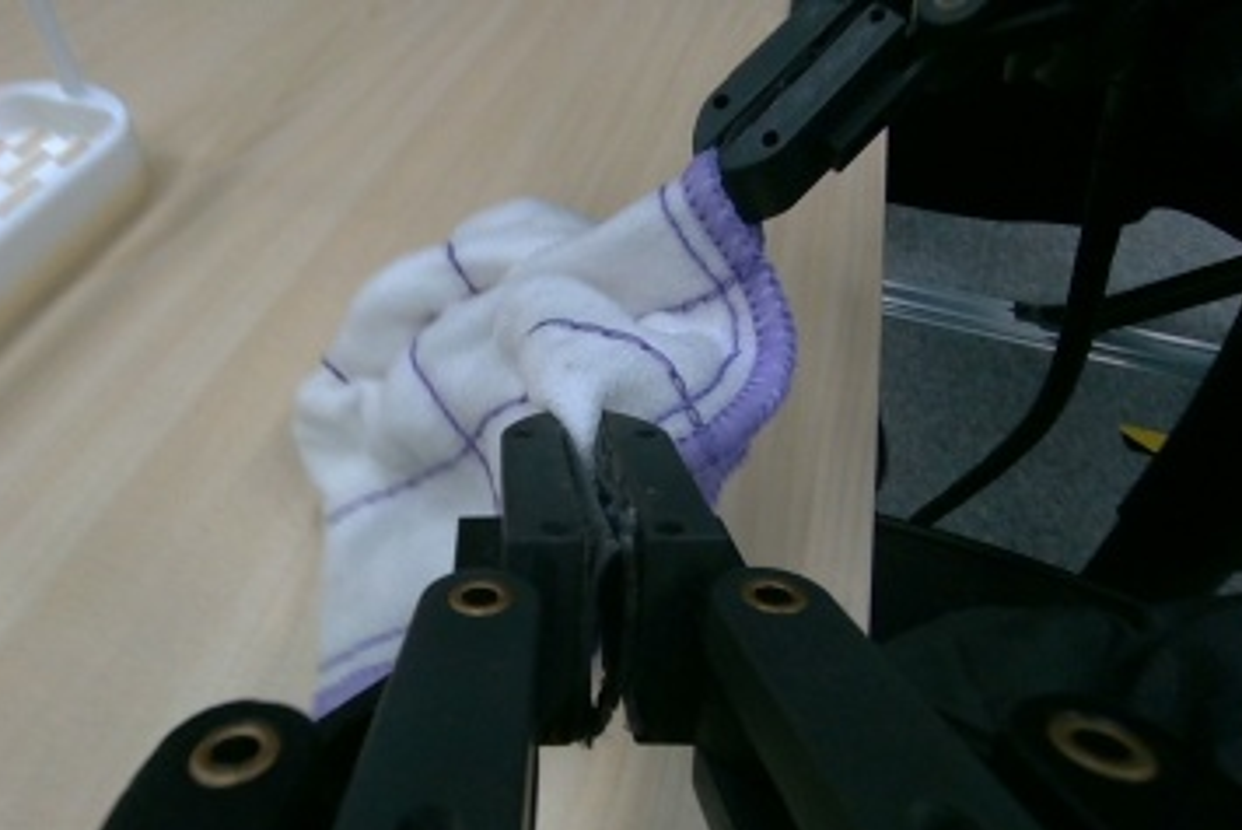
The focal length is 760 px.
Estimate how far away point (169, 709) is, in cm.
16.1
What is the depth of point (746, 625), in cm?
6.5
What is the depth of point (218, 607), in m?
0.176
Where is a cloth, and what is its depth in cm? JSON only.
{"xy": [572, 316], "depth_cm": 14.0}
